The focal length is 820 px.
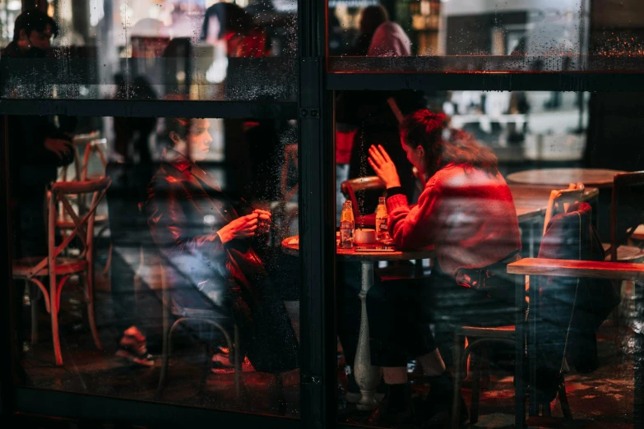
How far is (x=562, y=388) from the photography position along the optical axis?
140 inches

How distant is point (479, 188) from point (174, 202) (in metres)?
1.54

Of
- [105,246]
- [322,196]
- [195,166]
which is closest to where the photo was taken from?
[322,196]

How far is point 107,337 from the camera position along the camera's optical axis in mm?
4727

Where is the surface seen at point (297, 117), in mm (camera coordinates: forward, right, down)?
(3408, -102, -401)

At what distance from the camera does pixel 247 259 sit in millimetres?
3887

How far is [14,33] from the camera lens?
150 inches

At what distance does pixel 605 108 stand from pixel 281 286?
165cm

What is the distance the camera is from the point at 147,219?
14.1ft

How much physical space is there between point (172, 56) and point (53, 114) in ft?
2.16

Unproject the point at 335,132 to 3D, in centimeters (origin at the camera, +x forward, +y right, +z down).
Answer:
(348, 6, -35)

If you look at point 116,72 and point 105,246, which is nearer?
point 116,72

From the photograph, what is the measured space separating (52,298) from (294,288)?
1728mm

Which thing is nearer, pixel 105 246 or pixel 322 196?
pixel 322 196

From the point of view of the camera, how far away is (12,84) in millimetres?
3811

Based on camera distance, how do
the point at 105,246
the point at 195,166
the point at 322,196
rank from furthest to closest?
1. the point at 105,246
2. the point at 195,166
3. the point at 322,196

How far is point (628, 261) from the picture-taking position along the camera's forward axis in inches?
143

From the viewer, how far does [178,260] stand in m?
4.23

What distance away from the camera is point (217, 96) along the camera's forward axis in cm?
352

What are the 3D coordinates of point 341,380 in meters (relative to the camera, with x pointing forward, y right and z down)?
(3.77, 0.09, 0.76)

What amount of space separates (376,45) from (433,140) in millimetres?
654

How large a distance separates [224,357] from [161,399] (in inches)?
14.1
